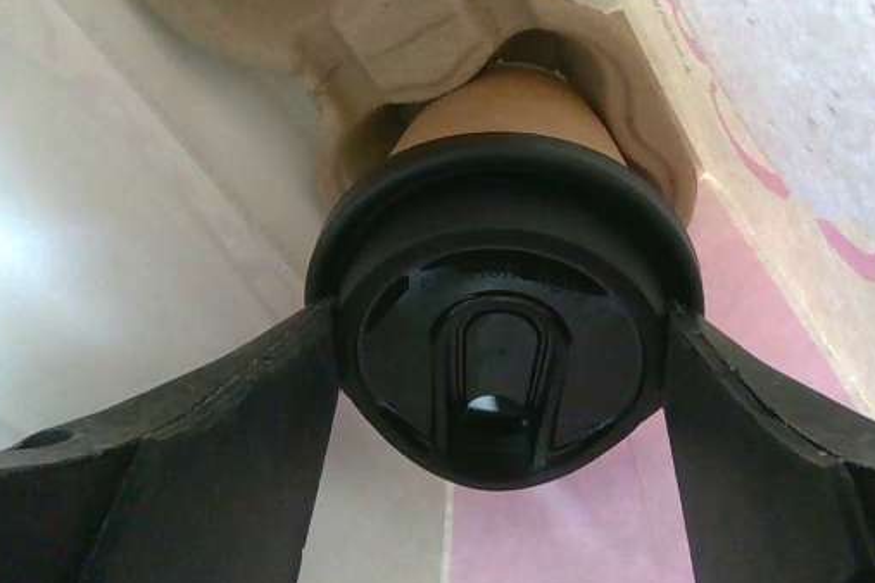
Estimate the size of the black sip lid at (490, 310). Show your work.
True span ≈ 8.0 cm
Edge pixels: (363, 412), (650, 185)
Span in pixels = sqrt((650 - 363)^2 + (412 - 185)^2) = 366 px
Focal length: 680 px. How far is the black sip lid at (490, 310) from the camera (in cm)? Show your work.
Depth = focal length * true span / span in pixels = 680 * 8.0 / 366 = 14.9 cm
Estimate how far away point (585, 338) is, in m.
0.14
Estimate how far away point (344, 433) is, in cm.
23.4
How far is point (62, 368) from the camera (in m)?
0.18
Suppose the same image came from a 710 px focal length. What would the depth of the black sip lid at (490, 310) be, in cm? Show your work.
Depth = focal length * true span / span in pixels = 710 * 8.0 / 366 = 15.5 cm
